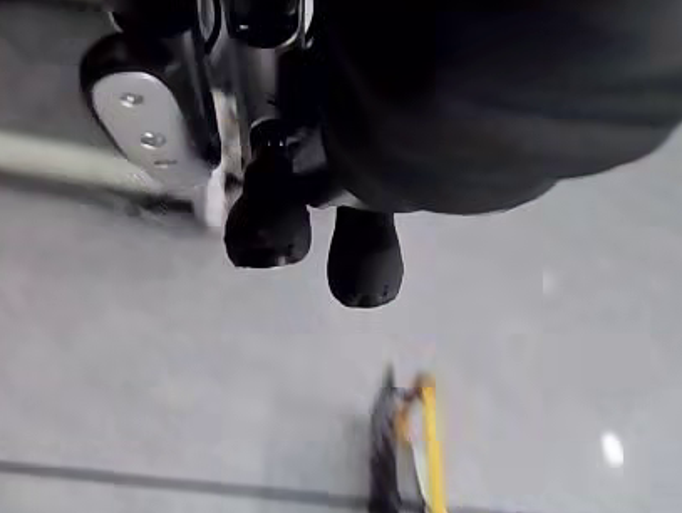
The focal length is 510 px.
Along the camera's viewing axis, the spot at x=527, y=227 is 96.1cm out.
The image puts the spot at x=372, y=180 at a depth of 7.9cm.
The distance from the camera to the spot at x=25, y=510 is 50.9cm.
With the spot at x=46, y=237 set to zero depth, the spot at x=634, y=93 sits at -68.7cm.
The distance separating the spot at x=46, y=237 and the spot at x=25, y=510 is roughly 37.8cm.
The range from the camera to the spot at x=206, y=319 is 69.5cm.
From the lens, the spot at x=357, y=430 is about 62.4cm away.
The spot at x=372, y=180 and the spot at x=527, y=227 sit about 95.0cm from each other.
